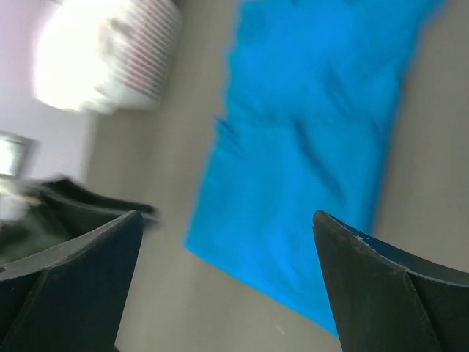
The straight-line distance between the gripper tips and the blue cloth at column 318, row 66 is 28.6 cm.
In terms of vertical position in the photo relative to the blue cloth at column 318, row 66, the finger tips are further down.
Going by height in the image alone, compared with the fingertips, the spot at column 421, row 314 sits lower.
